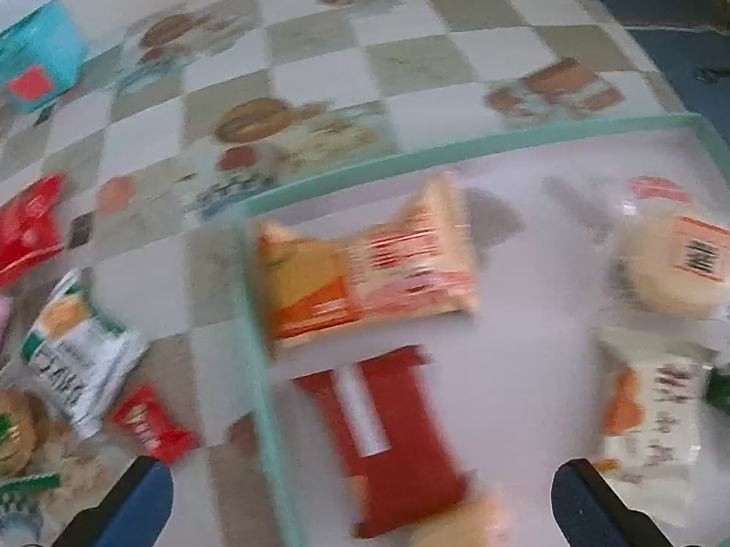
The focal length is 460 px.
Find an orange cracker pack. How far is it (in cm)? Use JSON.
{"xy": [410, 266], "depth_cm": 18.5}
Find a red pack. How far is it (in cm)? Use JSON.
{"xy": [24, 236], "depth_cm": 22.2}
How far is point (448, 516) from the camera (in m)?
0.16
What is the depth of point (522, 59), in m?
0.26
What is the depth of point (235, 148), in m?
0.26
